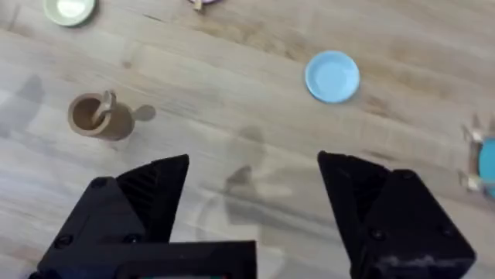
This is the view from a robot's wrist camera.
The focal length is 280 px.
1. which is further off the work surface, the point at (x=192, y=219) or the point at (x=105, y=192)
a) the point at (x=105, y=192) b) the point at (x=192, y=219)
a)
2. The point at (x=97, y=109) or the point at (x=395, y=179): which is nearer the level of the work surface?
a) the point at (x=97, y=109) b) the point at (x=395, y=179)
a)
